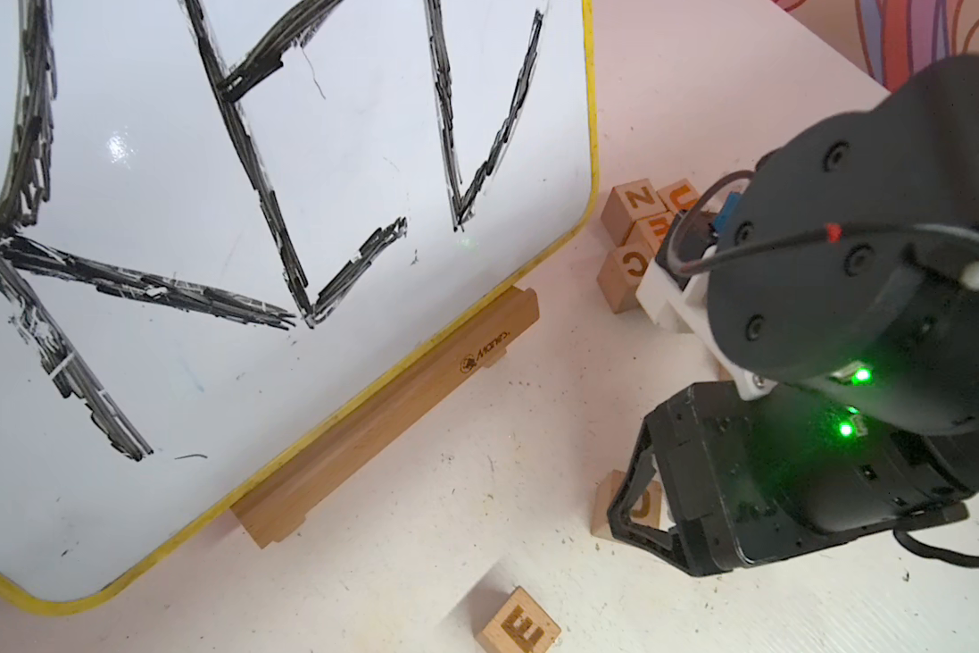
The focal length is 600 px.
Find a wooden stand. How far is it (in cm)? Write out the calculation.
Position in the image: (387, 414)
Edge pixels: (247, 530), (537, 299)
Size in pixels = sqrt((537 - 247)**2 + (530 - 299)**2) = 371 px
Physical size ~ 18.9 cm
Distance from the camera = focal length * physical size / size in pixels = 600 * 18.9 / 371 = 30.6 cm
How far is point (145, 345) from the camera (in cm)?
22.1
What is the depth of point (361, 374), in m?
0.30
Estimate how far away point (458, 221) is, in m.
0.30
